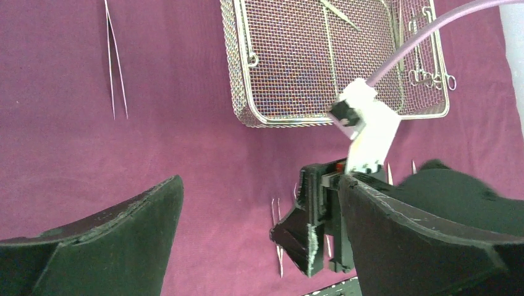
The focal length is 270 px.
With respect to the fingers, the tweezers seen at (x=108, y=16) is located on the left.
